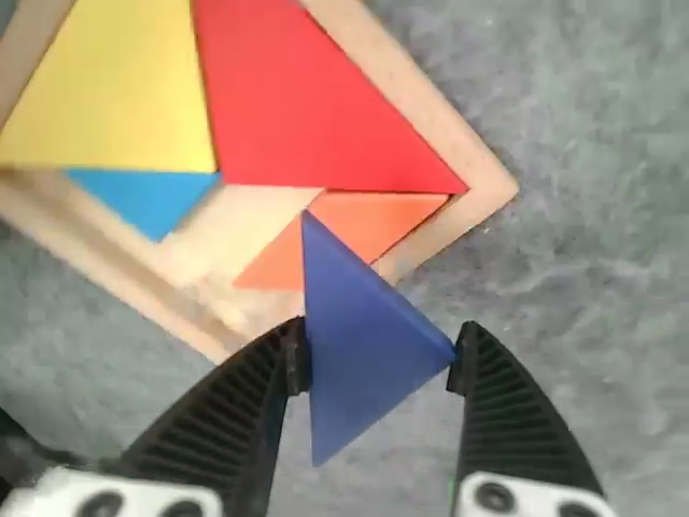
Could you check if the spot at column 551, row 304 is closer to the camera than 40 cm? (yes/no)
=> Yes
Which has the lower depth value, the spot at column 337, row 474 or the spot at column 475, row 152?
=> The spot at column 475, row 152
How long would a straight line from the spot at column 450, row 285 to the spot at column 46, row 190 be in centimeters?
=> Roughly 13.9 cm
